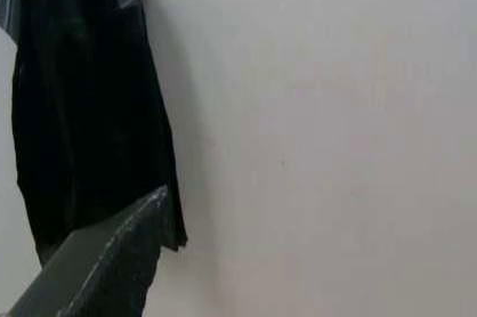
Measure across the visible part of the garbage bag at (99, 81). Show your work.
Actual span ≈ 16.9 cm
Edges: (13, 95), (155, 73)
Apparent span = √((155 − 13)² + (95 − 73)²) = 144 px
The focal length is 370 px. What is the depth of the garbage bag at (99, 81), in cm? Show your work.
Depth = focal length × actual span / apparent span = 370 × 16.9 / 144 = 43.4 cm
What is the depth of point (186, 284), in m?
0.578
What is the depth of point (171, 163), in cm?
46.8
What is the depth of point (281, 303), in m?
0.570
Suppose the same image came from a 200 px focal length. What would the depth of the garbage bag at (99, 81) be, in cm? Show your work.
Depth = focal length × actual span / apparent span = 200 × 16.9 / 144 = 23.5 cm
